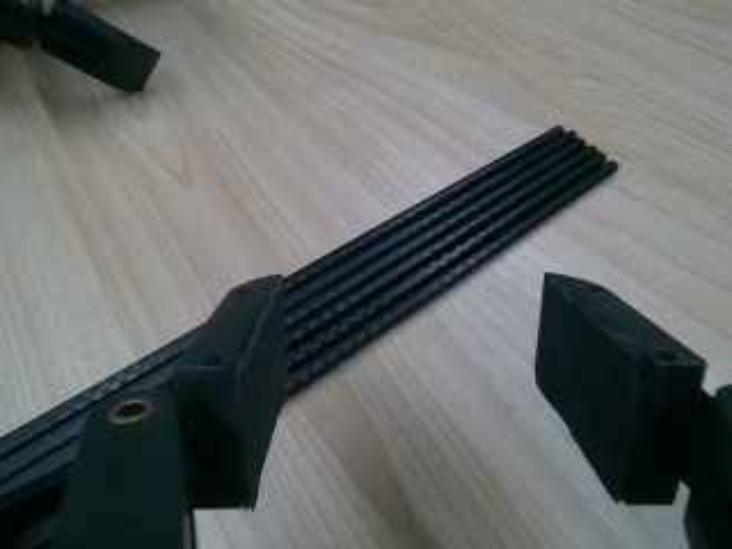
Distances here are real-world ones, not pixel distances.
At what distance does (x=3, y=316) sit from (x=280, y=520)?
11.2cm

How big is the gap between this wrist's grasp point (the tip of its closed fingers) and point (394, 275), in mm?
41

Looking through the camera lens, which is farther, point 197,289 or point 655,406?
point 197,289

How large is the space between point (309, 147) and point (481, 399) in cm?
11.4

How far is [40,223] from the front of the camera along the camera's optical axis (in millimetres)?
180

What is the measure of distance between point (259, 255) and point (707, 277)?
0.459 ft

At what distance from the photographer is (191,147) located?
0.647 ft

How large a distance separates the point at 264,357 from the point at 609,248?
12.2 cm

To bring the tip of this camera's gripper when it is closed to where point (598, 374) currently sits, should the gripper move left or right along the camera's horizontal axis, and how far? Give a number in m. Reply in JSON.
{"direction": "right", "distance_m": 0.027}

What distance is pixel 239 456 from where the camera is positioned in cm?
7.0

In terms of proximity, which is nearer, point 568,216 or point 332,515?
point 332,515

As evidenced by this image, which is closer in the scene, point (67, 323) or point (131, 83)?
point (67, 323)

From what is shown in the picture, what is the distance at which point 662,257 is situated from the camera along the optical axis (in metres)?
0.154

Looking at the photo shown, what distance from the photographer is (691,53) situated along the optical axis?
8.08 inches

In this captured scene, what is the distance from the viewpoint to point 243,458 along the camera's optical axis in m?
0.071

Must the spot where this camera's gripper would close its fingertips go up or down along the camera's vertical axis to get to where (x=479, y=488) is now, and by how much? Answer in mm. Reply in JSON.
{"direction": "down", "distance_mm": 46}

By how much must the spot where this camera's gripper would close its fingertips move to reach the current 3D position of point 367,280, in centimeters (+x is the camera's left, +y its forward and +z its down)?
(0.9, 4.2, -0.5)

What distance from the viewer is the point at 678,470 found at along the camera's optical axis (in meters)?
0.071

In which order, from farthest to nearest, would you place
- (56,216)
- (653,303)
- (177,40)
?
(177,40) → (56,216) → (653,303)

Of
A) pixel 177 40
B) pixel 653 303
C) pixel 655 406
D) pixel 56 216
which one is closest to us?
pixel 655 406

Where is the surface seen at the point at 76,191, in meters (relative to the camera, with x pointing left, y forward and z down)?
(0.109, 0.188, -0.032)

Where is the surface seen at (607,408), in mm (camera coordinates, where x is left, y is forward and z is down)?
(-37, 76, 21)

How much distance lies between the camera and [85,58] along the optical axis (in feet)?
0.663

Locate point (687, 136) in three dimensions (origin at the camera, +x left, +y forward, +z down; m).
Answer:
(-0.118, 0.180, -0.051)

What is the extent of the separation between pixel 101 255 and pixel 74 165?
5.1 cm

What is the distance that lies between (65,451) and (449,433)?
0.102 meters

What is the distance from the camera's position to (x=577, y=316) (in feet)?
0.278
